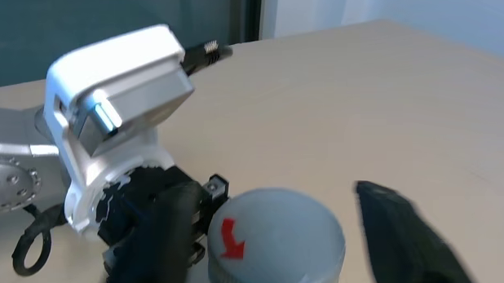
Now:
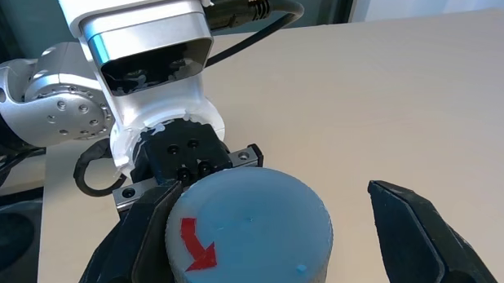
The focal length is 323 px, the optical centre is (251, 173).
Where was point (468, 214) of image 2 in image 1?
hidden
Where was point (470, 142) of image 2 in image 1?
[391, 137]
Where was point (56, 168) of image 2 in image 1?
out of view
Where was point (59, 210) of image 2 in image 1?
out of view
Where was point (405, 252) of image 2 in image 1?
on the gripper
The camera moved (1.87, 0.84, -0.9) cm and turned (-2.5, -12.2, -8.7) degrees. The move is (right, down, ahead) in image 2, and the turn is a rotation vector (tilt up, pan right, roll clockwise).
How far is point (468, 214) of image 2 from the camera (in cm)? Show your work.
Match in image 1: hidden, so can't triangulate
Estimated depth ≈ 37.2 cm
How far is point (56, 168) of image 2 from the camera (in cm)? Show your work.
Match in image 1: out of view, so can't triangulate
Estimated depth ≈ 40.4 cm
